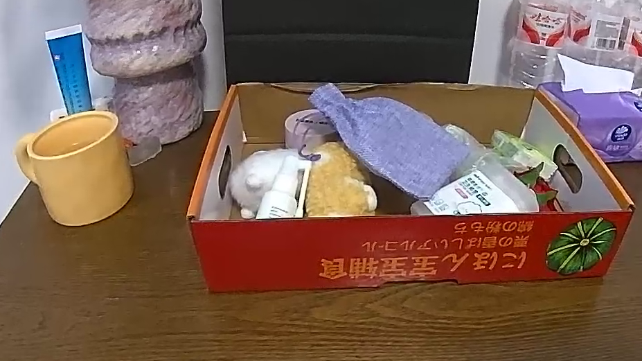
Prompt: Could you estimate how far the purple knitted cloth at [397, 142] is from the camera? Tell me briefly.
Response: The purple knitted cloth at [397, 142] sits about 16.5 inches away.

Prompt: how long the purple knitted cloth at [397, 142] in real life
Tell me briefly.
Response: Somewhere around 5.3 inches.

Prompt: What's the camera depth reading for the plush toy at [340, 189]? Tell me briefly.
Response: Looks like 15.3 inches.

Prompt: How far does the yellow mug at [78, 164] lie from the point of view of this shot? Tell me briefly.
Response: Roughly 15.6 inches from the viewpoint.

